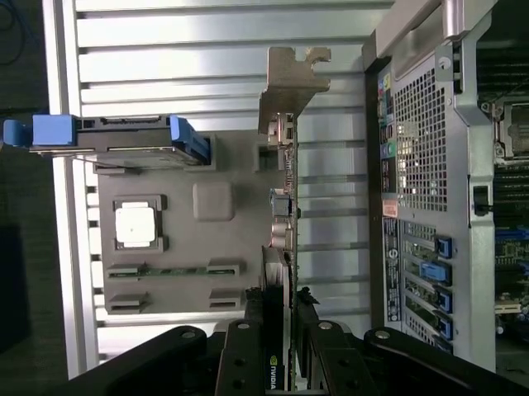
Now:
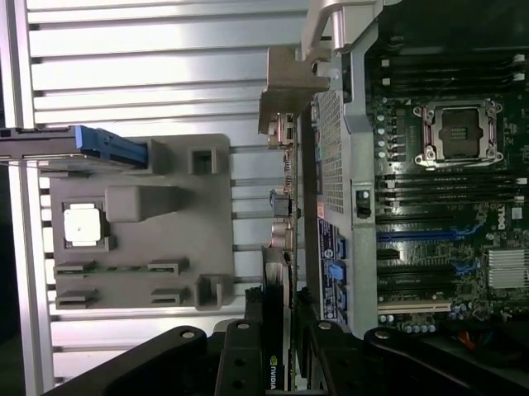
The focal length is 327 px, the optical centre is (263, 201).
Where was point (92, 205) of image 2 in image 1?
[145, 203]
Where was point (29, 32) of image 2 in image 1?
[77, 21]
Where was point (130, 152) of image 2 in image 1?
[200, 146]
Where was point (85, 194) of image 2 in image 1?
[137, 192]
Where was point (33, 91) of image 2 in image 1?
[80, 83]
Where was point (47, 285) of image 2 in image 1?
[93, 289]
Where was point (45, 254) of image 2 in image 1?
[92, 256]
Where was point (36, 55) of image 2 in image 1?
[83, 45]
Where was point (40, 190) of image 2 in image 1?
[87, 187]
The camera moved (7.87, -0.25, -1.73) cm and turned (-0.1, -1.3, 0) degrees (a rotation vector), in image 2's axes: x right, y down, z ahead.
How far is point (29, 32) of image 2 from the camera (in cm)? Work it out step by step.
Match in image 1: (77, 21)
Lens distortion: small
With the camera's turn undone = (77, 21) rotated by (0.1, 1.3, 0) degrees = (87, 23)
Disparity in x = 87 - 29 = 58 px
Pixels from centre = 87 - 263 = -176 px
Depth = (focal length · move right - pixels from centre · move ahead) / disparity = (327 · 7.87 - (-176) · (-1.73)) / 58 = (2573.49 - 304.48) / 58 = 2269.01 / 58 = 39.1 cm
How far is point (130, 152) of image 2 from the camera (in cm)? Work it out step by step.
Match in image 1: (200, 146)
Lens distortion: small
With the camera's turn undone = (200, 146) rotated by (0.1, 1.3, 0) degrees = (208, 146)
Disparity in x = 208 - 130 = 78 px
Pixels from centre = 208 - 263 = -55 px
Depth = (focal length · move right - pixels from centre · move ahead) / disparity = (327 · 7.87 - (-55) · (-1.73)) / 78 = (2573.49 - 95.15) / 78 = 2478.34 / 78 = 31.8 cm
